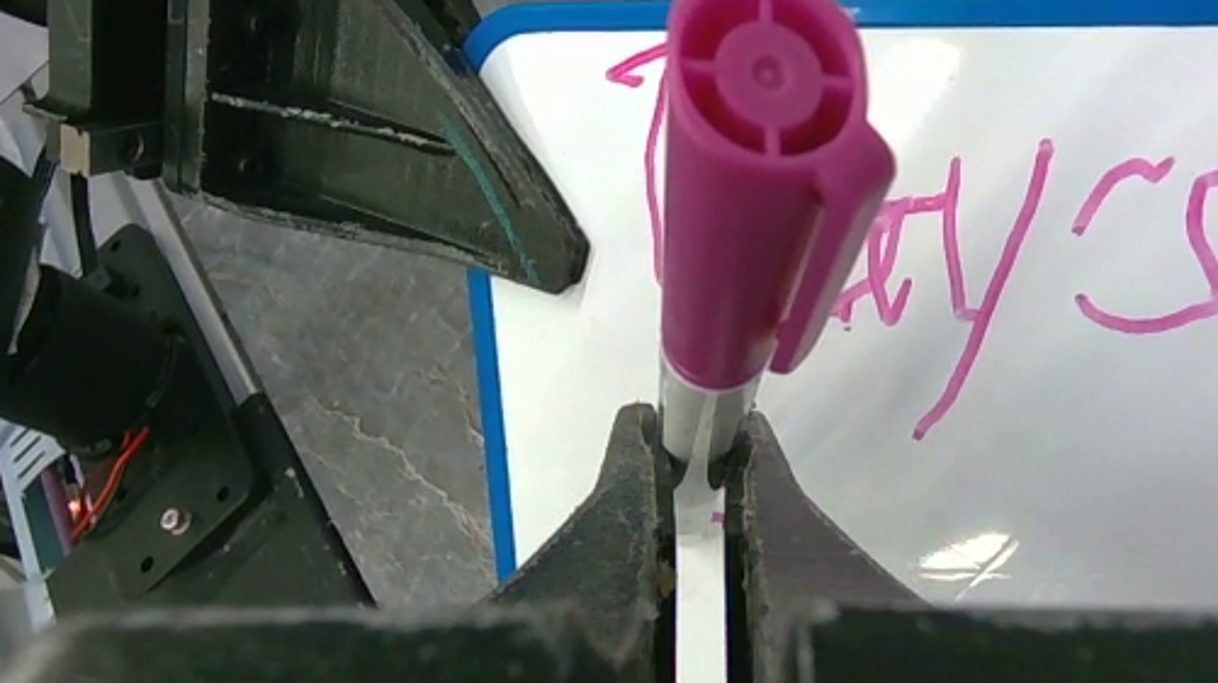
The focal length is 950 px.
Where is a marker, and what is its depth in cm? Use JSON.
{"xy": [779, 171], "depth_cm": 5.4}
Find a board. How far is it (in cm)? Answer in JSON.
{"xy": [1163, 341], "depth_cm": 15.4}
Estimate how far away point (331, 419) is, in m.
0.381
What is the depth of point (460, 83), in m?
0.190
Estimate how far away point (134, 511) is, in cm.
38.4
